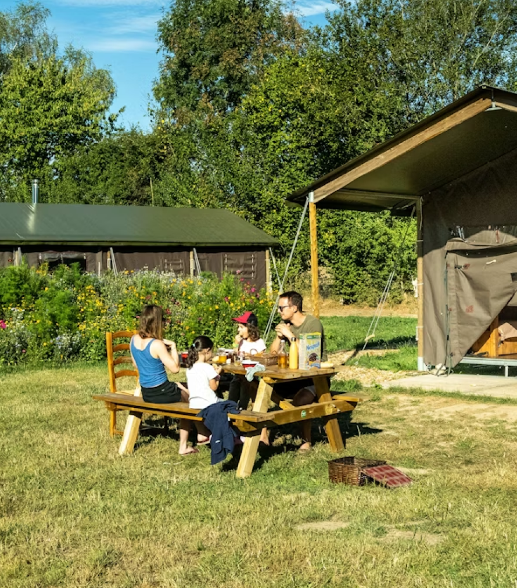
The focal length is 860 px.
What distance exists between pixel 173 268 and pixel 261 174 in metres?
8.49

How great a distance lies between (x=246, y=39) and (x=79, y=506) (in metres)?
37.8

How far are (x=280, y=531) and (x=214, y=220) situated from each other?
74.4ft

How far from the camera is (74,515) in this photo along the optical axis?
17.9 ft

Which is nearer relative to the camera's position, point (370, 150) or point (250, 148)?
point (370, 150)

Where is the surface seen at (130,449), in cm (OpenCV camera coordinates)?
(-109, 133, 733)

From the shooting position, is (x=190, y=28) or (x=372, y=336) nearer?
(x=372, y=336)

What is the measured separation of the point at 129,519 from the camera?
533 cm

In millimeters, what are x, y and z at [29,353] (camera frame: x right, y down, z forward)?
(-3606, 937, 13535)

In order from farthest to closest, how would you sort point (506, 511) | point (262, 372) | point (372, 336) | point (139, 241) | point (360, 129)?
point (360, 129) > point (139, 241) > point (372, 336) > point (262, 372) > point (506, 511)

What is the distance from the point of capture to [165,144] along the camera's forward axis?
133 feet

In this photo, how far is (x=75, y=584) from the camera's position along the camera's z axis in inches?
168

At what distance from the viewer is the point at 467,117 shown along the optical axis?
9833mm

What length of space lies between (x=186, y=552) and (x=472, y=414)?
500cm

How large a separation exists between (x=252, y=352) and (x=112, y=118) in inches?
1457

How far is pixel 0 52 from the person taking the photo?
43.8 metres

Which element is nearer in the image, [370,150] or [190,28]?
[370,150]

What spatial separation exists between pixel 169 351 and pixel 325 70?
2494cm

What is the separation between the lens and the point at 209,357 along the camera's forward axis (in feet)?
23.1

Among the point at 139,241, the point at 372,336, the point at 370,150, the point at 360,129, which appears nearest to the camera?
the point at 370,150

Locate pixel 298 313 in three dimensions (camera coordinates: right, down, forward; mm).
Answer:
(364, 176, 7746)

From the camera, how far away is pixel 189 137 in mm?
37011

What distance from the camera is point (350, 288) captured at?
2946 cm
